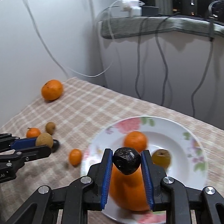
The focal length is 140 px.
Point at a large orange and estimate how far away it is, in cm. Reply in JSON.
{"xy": [129, 195], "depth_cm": 12.5}
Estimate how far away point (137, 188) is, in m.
0.125
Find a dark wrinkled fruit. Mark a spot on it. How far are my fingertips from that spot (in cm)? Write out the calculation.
Where the fingertips would meet: at (126, 156), depth ≈ 12.9 cm
Dark wrinkled fruit: at (126, 160), depth ≈ 11.0 cm
Forward = object depth - fingertip depth = 11.0 - 12.9 = -1.9 cm
Right of the fingertips ≈ 0.0 cm
Down from the fingertips ≈ -0.2 cm
Straight-line distance = √(forward² + right² + down²) = √((-1.9)² + 0.0² + (-0.2)²) = 1.9 cm
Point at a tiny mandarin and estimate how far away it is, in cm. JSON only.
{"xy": [75, 156], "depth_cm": 21.4}
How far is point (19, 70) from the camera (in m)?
0.329
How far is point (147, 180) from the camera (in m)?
0.084
